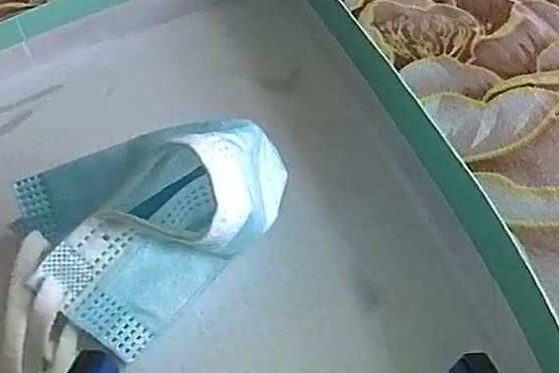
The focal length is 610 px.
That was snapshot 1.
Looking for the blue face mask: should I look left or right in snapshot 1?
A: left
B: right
A
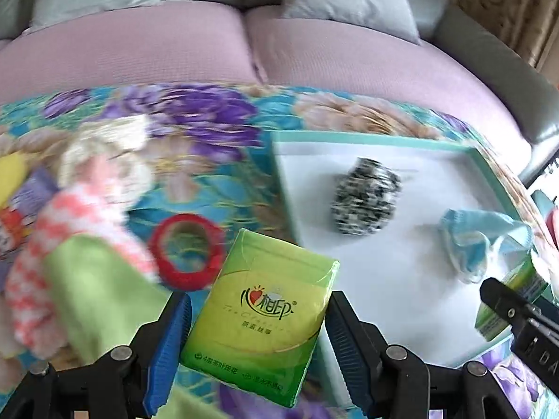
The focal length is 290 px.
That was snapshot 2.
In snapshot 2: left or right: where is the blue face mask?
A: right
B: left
A
